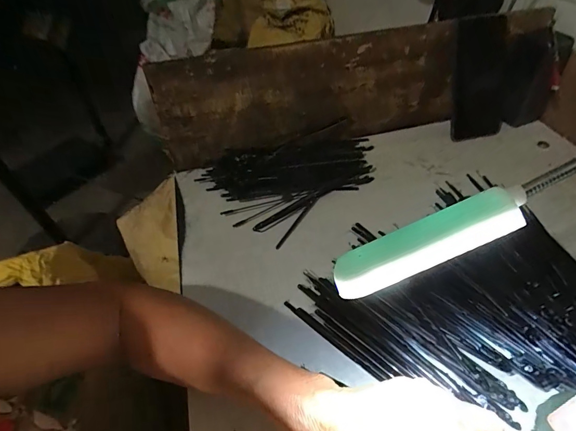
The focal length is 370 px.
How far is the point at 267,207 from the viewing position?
0.494 metres

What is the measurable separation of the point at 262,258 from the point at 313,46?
301 mm

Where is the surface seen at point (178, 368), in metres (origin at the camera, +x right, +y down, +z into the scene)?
(-0.083, 0.115, 0.277)

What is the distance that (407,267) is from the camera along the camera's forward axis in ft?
0.523

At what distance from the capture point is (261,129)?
0.563 m

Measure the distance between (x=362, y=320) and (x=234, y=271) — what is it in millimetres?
153

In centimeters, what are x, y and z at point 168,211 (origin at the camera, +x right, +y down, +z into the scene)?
(-26.6, -0.8, 82.4)

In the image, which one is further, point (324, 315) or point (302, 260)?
point (302, 260)

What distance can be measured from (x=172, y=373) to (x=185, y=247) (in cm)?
20.0

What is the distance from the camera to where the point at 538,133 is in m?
0.577

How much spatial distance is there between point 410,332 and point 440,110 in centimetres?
40.3

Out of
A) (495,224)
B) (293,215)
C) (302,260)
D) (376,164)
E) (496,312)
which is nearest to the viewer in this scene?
(495,224)

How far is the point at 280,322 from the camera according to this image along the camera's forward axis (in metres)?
0.376

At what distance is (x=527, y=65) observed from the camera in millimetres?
544

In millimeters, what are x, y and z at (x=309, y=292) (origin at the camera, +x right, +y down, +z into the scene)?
(22, 82, 397)

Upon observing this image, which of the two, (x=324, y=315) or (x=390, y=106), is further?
(x=390, y=106)

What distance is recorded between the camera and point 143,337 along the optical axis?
0.282 metres

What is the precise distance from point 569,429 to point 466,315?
201 mm

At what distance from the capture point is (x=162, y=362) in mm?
279

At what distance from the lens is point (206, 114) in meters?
0.539

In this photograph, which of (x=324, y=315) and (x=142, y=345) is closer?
(x=142, y=345)

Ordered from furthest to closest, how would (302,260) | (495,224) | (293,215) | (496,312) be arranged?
(293,215), (302,260), (496,312), (495,224)

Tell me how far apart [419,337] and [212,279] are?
0.227 meters
